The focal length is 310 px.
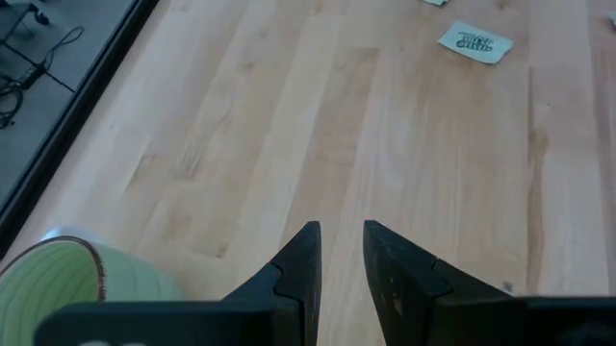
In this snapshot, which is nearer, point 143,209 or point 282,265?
point 282,265

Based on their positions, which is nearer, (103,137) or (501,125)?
(501,125)

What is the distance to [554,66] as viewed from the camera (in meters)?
0.278

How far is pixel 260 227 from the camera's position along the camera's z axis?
278 mm

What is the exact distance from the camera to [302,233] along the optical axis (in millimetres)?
95

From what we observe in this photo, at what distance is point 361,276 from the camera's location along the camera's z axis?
9.54 inches

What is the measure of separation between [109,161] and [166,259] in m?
0.150

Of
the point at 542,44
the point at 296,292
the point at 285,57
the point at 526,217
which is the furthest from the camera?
the point at 285,57

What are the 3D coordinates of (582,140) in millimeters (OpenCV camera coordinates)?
(217, -28, 246)

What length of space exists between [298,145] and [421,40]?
0.559 feet

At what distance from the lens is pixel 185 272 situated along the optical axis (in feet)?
0.908

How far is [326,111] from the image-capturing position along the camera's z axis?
31.4 centimetres

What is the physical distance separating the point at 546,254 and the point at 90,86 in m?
0.511

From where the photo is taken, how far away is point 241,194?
0.973 ft

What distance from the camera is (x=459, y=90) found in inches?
11.39

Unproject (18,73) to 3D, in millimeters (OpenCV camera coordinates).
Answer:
(-1951, -689, 2069)

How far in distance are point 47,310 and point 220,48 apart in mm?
317

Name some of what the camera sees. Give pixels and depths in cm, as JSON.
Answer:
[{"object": "round green cup", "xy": [78, 279], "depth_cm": 22.7}]
